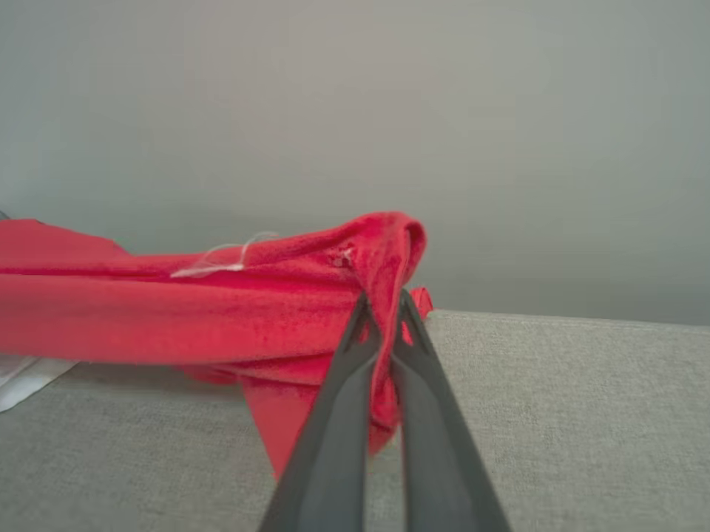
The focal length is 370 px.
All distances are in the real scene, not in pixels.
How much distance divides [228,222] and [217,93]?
0.535 ft

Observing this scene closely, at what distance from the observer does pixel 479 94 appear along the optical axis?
277 mm

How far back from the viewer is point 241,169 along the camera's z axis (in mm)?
378

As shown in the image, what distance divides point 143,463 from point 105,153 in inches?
13.42

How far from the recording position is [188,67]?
11.82 inches

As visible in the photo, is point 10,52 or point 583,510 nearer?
point 583,510

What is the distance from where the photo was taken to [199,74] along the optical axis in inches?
11.96

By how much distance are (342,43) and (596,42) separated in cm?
17.7

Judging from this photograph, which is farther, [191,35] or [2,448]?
[191,35]

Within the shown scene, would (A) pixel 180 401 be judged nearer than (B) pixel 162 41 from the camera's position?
Yes

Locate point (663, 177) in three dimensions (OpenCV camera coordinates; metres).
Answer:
(0.274, -0.079, 0.304)

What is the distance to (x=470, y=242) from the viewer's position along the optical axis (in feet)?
1.326

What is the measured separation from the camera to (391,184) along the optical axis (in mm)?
361

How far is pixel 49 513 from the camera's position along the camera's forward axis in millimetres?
172

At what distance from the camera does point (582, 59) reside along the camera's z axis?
9.61 inches

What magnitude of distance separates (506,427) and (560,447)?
2.7 cm

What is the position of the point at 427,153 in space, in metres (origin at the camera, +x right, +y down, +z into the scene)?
(0.066, -0.102, 0.327)

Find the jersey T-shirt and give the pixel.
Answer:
(123, 310)
